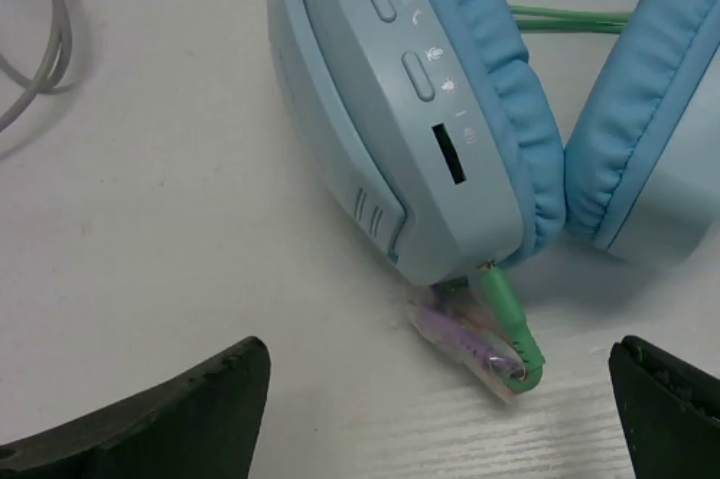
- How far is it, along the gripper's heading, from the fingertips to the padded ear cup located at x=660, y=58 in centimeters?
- ~4.4 cm
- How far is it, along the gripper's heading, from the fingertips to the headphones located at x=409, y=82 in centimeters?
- ~4.3 cm
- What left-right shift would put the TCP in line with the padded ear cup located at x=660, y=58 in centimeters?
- 5.4 cm right
